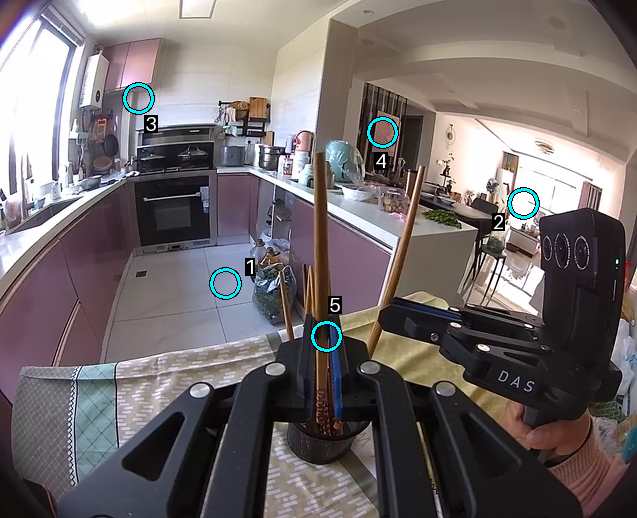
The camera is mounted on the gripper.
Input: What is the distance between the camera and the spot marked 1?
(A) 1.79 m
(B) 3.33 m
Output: A
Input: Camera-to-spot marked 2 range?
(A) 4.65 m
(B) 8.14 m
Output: A
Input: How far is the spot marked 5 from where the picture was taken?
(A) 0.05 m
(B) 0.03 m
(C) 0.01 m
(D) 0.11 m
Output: D
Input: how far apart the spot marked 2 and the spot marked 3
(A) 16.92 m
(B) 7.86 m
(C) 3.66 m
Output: B
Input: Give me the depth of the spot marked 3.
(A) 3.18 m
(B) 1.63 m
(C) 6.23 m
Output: B
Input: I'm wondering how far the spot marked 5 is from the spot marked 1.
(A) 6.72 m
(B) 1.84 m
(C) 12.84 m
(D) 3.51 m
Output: B
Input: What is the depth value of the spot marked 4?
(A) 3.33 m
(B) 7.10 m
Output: A
